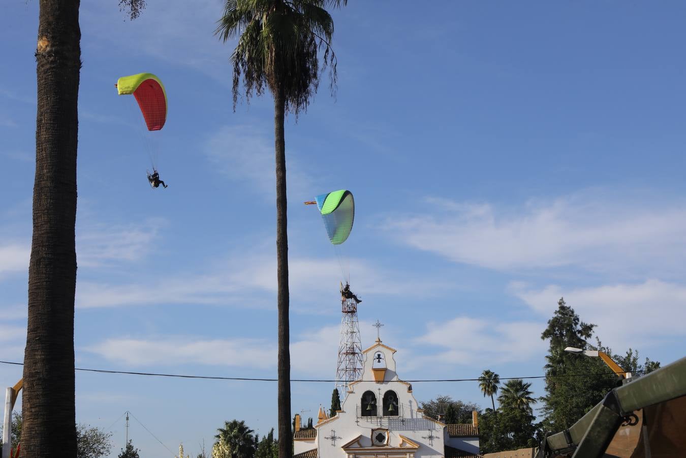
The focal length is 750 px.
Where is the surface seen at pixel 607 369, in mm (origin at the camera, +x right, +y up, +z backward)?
(22902, -12099, -64438)

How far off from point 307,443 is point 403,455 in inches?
341

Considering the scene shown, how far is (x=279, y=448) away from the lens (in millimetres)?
15695

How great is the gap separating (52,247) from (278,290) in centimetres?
953

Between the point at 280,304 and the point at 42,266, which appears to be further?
the point at 280,304

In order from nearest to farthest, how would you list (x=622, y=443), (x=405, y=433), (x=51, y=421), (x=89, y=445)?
(x=622, y=443) → (x=51, y=421) → (x=405, y=433) → (x=89, y=445)

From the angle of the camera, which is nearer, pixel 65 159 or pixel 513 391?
pixel 65 159

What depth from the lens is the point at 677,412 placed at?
406 centimetres

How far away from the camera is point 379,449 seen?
184 feet

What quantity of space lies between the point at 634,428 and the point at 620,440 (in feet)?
1.21

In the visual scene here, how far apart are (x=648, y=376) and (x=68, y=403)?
5560 mm

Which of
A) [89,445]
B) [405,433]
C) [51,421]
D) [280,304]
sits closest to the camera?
[51,421]

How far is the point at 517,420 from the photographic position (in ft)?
209

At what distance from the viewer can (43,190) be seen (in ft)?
25.2

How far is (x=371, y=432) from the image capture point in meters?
56.4

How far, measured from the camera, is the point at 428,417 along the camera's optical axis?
2239 inches

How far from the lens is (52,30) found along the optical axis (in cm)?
817

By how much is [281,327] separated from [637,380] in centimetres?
1289

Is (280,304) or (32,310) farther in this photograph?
(280,304)

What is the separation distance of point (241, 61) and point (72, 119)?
11.8 metres

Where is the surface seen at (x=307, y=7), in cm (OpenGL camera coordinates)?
(-90, 554, -1866)

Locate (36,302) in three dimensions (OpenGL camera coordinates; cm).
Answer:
(-302, -72, -735)

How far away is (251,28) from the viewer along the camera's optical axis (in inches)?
747
